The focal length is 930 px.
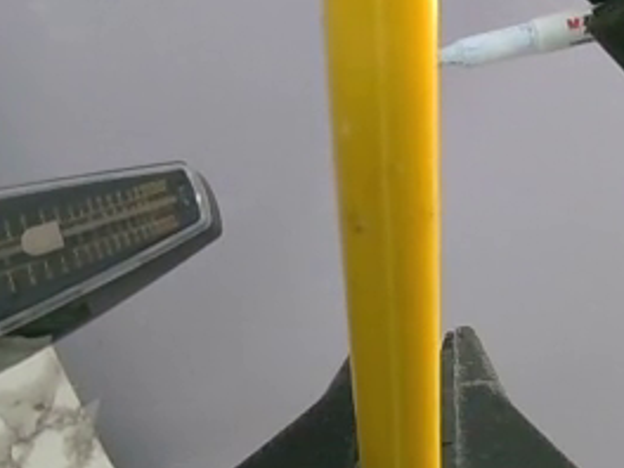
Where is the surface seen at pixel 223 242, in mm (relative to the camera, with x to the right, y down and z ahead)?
(-69, 7, 772)

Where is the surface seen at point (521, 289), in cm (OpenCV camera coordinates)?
(17.4, 4.6, 75.4)

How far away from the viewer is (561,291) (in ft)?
2.467

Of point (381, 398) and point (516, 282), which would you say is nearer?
point (381, 398)

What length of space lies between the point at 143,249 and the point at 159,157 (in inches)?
10.77

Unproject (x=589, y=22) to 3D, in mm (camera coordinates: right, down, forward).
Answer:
(70, -54, 227)

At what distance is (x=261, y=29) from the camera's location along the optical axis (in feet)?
2.409

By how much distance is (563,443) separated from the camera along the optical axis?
0.780 m

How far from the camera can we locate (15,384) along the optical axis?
2.192ft

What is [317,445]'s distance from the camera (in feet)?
0.313

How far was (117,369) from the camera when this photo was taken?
2.614 ft

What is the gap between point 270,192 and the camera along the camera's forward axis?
2.495 ft

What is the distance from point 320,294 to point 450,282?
0.108m

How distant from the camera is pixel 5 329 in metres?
0.492

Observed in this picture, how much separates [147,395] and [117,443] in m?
0.049

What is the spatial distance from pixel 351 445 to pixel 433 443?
1.6 cm

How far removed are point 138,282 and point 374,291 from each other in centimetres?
45.8

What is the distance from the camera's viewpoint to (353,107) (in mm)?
65

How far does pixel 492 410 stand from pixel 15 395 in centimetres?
60.6

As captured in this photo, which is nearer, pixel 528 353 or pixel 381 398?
pixel 381 398
